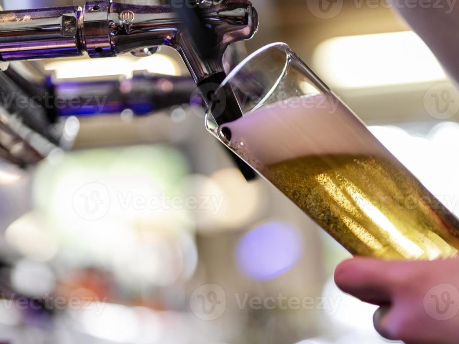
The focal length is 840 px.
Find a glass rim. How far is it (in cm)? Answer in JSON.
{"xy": [246, 63], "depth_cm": 47.9}
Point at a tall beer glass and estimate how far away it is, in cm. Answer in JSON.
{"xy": [328, 161], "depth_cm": 49.0}
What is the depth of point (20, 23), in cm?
47.2
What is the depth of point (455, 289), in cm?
46.3
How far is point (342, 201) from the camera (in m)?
0.50
